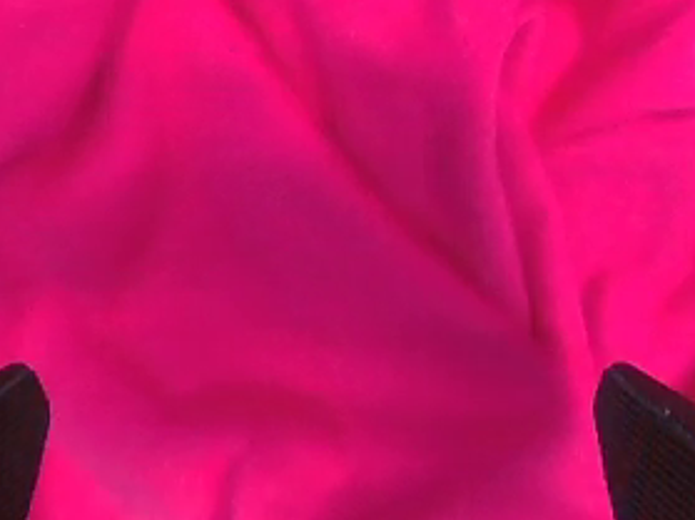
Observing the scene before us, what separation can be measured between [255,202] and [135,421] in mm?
48

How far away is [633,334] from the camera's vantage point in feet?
0.556

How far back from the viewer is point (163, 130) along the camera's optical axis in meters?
0.159

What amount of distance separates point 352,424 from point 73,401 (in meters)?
0.051

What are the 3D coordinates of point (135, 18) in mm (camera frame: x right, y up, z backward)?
(-33, 38, -152)

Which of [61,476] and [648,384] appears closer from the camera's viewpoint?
[648,384]

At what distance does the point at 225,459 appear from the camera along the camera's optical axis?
0.175 meters

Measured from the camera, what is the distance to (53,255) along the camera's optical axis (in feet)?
0.542

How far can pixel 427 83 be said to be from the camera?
0.475 ft

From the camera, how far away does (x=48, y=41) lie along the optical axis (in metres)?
0.146

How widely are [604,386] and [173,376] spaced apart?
74 mm

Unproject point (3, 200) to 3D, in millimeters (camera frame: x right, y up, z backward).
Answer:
(-57, 10, -161)

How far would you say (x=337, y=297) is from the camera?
0.533ft

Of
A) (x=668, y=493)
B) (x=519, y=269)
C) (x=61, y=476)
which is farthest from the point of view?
(x=61, y=476)

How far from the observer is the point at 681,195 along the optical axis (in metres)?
0.161

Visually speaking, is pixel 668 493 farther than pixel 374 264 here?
No

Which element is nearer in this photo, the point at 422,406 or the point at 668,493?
the point at 668,493

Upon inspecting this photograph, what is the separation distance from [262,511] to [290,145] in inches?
2.67

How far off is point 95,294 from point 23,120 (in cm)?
3.4

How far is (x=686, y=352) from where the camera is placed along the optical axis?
17.1cm

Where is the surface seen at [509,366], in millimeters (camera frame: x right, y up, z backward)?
(27, -18, -163)

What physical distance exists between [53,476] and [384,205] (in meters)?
0.086

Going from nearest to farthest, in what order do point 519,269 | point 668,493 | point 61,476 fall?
point 668,493 < point 519,269 < point 61,476
